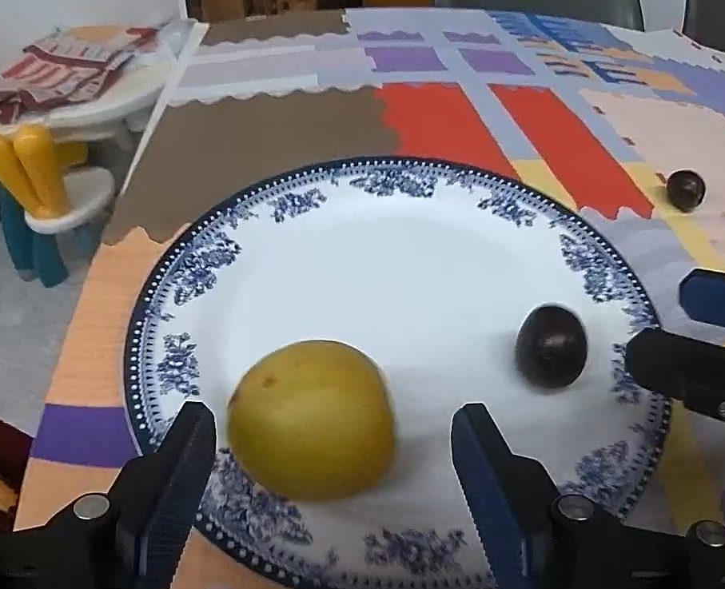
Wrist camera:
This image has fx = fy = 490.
<question>The yellow plum at column 313, row 420 or the dark plum at column 551, row 346, which one's closer? Use a full sentence.</question>
<answer>In this photo, of the dark plum at column 551, row 346 and the yellow plum at column 313, row 420, the one closer to the camera is the yellow plum.</answer>
<question>If I'm looking through this camera, how far away is the point at column 703, row 213? (Unit: inches) Use a full sentence.</question>
<answer>From the viewpoint of this photo, the point at column 703, row 213 is 10.4 in away.</answer>
<question>Which one is closer to the lens, the point at column 378, row 288 or the point at column 217, row 70, in this image? Use a full sentence.</question>
<answer>Between the point at column 378, row 288 and the point at column 217, row 70, the lens is nearest to the point at column 378, row 288.</answer>
<question>The point at column 349, row 143 is how far from the camera? (Unit: inches) Use a full sentence.</question>
<answer>The camera sees the point at column 349, row 143 at a depth of 11.8 in.</answer>
<question>Quick one: depth of the point at column 531, row 336? (Unit: inches) Use a full sentence.</question>
<answer>In this image, the depth of the point at column 531, row 336 is roughly 6.5 in.</answer>
